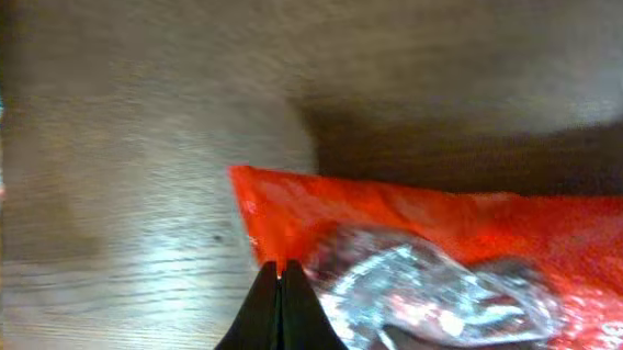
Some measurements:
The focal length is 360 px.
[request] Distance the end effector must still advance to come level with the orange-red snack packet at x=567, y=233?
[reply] 14 mm
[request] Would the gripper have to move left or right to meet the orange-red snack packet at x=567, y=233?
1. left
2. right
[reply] 2
